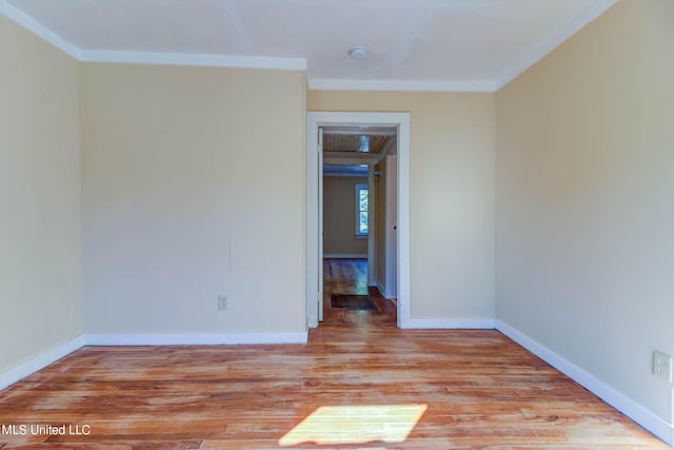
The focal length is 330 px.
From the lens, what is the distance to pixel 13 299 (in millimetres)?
2084

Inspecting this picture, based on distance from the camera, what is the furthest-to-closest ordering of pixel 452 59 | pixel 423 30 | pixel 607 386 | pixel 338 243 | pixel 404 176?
pixel 338 243, pixel 404 176, pixel 452 59, pixel 423 30, pixel 607 386

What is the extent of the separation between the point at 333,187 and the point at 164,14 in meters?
7.27

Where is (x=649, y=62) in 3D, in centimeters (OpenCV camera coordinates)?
(156, -81, 163)

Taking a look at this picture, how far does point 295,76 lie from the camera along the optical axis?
8.93 feet

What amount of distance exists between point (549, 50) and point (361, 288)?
383 centimetres

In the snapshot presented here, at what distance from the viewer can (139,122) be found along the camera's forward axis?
2.68 meters

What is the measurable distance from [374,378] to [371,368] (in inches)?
5.9

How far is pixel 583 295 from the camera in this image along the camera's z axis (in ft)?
6.81

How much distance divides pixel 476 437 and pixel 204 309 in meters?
2.15

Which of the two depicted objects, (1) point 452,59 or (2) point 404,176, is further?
(2) point 404,176

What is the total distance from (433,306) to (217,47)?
293cm

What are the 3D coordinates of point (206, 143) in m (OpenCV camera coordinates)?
(-1.08, -0.67, 2.71)

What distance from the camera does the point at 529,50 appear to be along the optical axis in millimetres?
2523

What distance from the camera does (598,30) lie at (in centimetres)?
194

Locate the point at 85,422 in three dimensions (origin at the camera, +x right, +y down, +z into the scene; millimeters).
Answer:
(-1291, 1012, 1681)

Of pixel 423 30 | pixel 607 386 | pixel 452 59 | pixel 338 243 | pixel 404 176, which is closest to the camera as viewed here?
pixel 607 386

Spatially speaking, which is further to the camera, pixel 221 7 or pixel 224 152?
pixel 224 152

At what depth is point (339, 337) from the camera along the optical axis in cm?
290

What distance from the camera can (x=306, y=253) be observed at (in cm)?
309

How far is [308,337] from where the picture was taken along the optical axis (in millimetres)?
2861

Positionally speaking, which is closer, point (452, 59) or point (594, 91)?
point (594, 91)

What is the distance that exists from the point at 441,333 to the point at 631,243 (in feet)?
5.49
